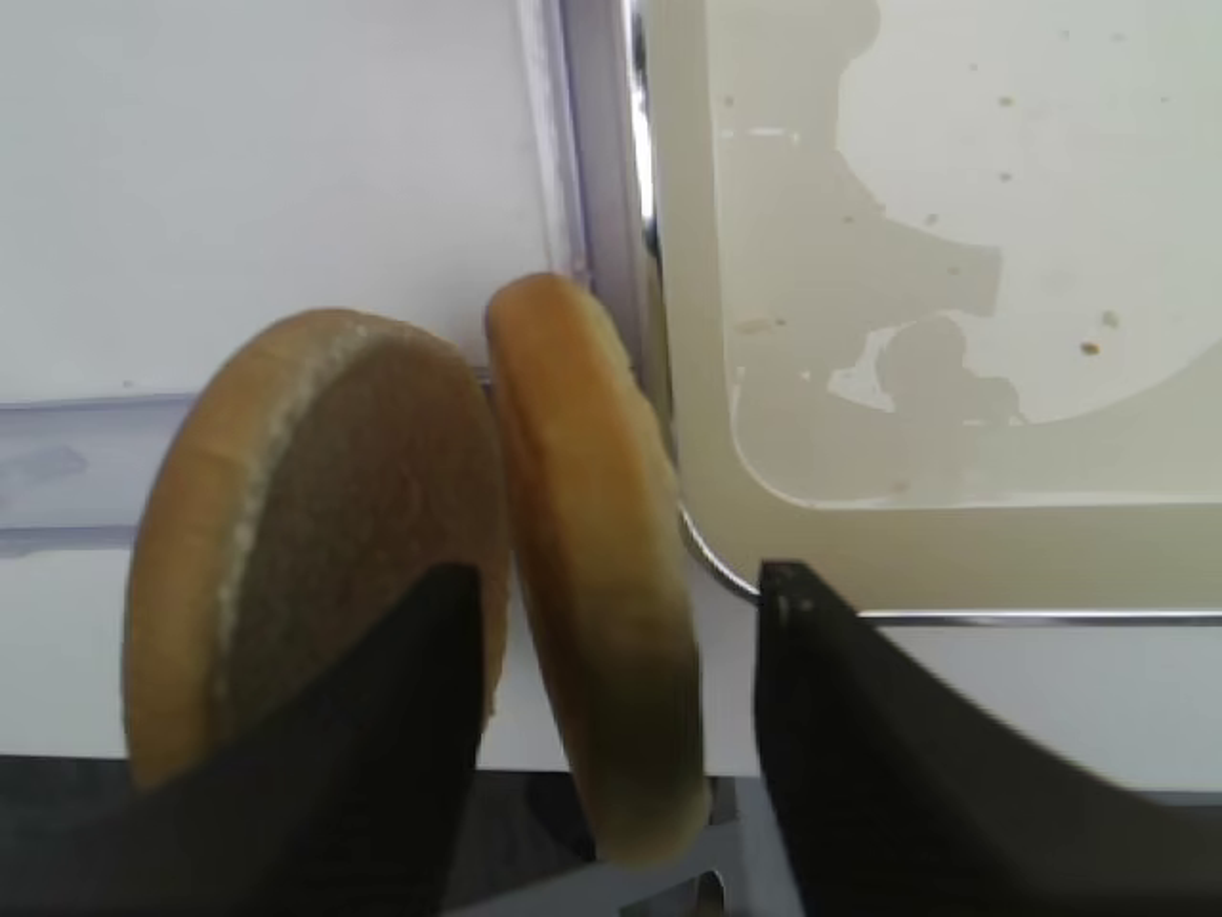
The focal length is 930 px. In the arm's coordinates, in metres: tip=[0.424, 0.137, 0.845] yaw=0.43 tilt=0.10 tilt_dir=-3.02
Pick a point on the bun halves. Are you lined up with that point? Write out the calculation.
Bun halves: at (592, 574)
Spot straight below the gripper: (621, 629)
Offset right in the image ≈ -0.002 m
Offset up in the image ≈ 0.014 m
Image right, in the arm's axes = (cos(yaw), sin(yaw)) = (cos(0.43), sin(0.43)) = (0.909, 0.417)
Image up, in the arm's axes = (-sin(yaw), cos(yaw)) = (-0.417, 0.909)
Move = offset right × image right + offset up × image up = -0.002 × (0.909, 0.417) + 0.014 × (-0.417, 0.909) = (-0.008, 0.012) m
Goal = tip + move = (0.424, 0.137) + (-0.008, 0.012) = (0.416, 0.149) m
Distance to move = √((-0.008)² + 0.012²) = 0.014 m
Lined up (within 0.02 m)? 0.014 < 0.02, so yes
